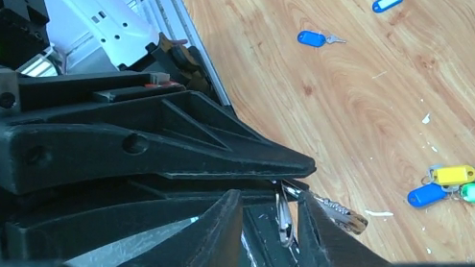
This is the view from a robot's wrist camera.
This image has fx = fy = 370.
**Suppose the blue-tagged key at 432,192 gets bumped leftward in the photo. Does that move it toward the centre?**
yes

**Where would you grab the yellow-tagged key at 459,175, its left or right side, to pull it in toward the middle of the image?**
left

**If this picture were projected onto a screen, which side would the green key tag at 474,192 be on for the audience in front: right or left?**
right

